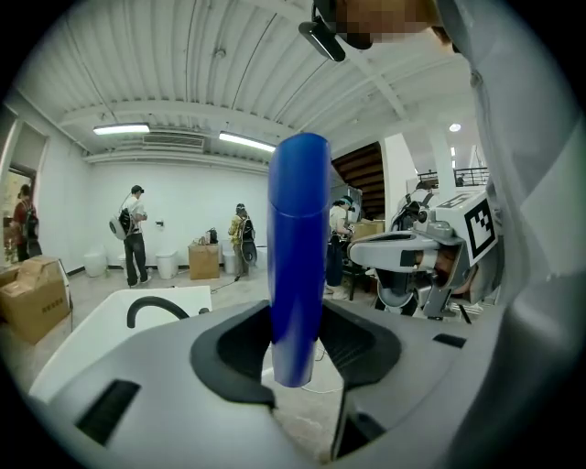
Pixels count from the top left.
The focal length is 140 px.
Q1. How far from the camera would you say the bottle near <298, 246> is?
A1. 6 cm

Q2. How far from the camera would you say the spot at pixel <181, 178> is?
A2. 256 cm

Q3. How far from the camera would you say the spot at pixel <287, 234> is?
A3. 6 cm

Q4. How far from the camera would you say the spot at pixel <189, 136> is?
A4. 191 cm

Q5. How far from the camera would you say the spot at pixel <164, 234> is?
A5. 244 cm

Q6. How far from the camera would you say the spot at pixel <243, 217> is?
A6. 257 cm

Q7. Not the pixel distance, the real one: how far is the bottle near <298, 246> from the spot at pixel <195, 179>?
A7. 376 cm

